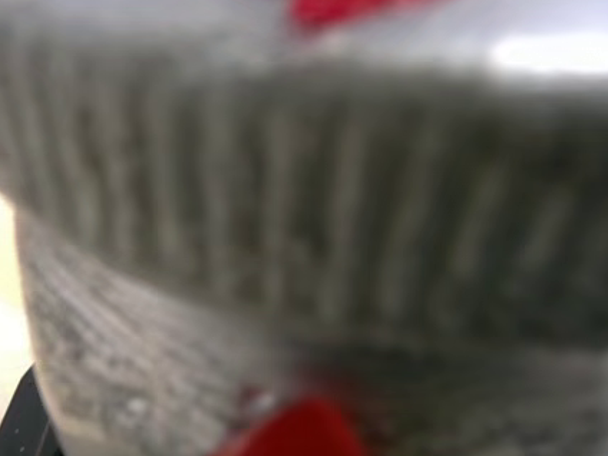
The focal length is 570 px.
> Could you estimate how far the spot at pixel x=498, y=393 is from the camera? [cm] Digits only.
7.6
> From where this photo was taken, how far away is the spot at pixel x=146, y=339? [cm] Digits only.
8.4
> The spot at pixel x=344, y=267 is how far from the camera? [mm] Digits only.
127
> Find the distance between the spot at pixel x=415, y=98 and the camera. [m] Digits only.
0.121
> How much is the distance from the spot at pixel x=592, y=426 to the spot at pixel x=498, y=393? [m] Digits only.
0.015
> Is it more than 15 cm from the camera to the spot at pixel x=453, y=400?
no
